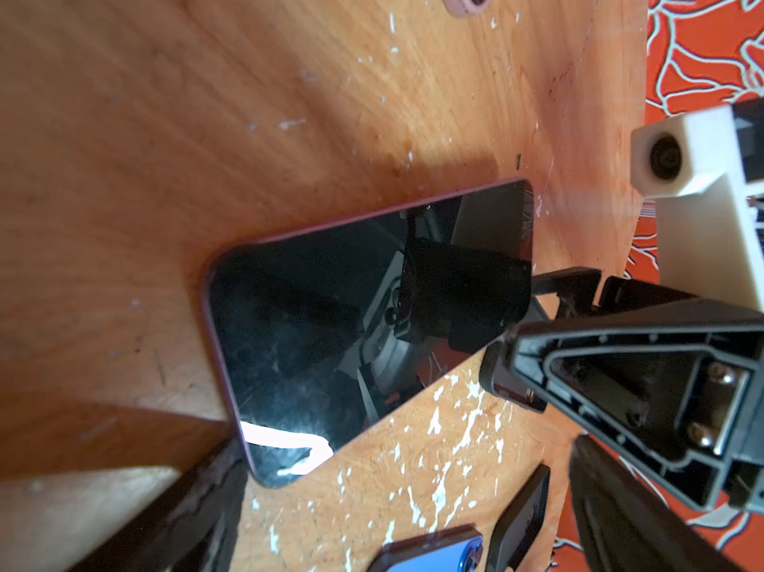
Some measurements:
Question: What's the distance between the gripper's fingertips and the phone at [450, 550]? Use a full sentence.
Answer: The distance from the fingertips to the phone at [450, 550] is 17.2cm.

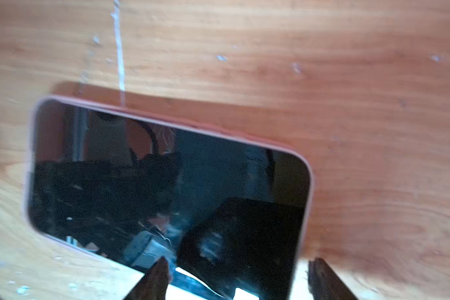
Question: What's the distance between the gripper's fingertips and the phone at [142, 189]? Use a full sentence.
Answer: The distance from the fingertips to the phone at [142, 189] is 6.2cm.

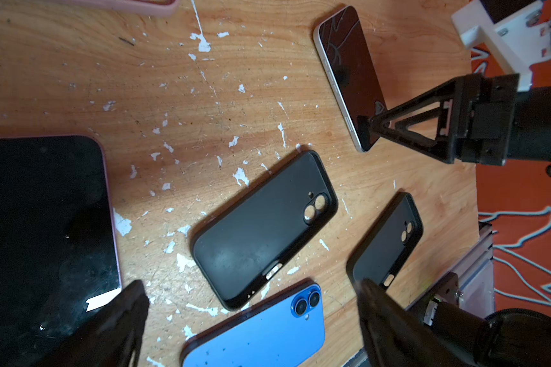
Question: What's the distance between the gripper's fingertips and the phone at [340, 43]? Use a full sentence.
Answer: The distance from the fingertips to the phone at [340, 43] is 24.9cm.

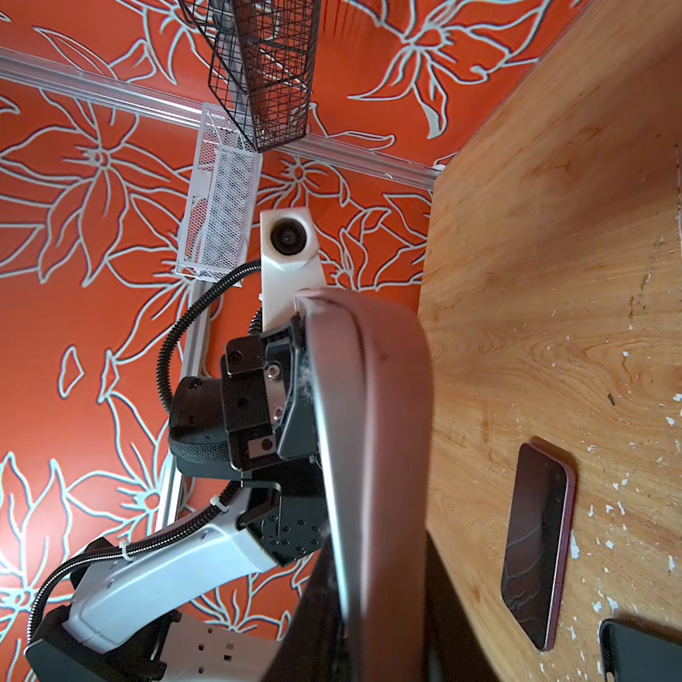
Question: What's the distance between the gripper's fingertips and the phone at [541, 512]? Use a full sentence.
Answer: The distance from the fingertips to the phone at [541, 512] is 29.8cm.

